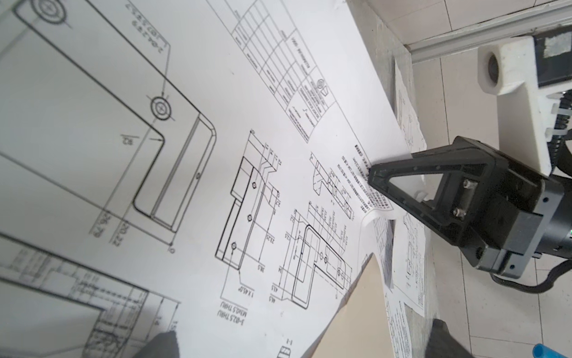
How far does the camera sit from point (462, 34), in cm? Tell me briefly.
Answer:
About 53.4 cm from the camera.
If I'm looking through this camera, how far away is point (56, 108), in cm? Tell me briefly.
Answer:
Its depth is about 8.1 cm.
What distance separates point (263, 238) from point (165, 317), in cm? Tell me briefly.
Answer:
~5.3 cm
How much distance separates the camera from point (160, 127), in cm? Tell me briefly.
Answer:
10.5 cm or so.
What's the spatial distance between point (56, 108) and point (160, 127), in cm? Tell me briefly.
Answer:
Around 2.9 cm.
